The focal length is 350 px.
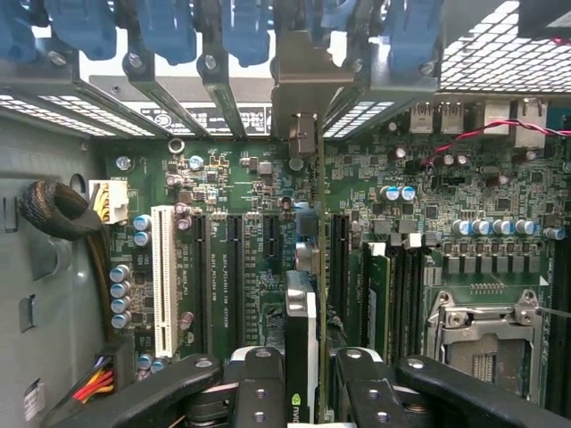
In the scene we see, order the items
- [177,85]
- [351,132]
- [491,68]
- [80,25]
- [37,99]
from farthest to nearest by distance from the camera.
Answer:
[177,85], [351,132], [491,68], [37,99], [80,25]

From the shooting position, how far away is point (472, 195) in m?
0.214

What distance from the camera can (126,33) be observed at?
0.304 ft

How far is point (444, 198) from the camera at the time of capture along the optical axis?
0.214 meters

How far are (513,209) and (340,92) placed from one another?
0.167 meters

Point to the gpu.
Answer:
[302,312]

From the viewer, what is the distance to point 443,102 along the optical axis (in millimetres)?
190

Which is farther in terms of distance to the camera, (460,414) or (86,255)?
(86,255)

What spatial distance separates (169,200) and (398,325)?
0.516 feet

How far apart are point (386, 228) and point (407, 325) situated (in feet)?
0.205

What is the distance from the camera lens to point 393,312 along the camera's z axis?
0.216m

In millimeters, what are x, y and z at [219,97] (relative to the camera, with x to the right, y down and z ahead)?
(-22, -40, 117)

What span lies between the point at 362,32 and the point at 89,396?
0.197 m

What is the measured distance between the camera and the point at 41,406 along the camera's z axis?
0.509ft

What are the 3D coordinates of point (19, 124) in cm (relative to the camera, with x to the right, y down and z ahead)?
(-10.8, -3.8, 14.1)

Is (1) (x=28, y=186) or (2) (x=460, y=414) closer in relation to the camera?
(2) (x=460, y=414)

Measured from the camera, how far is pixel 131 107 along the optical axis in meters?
0.133

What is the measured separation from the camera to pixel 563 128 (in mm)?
211
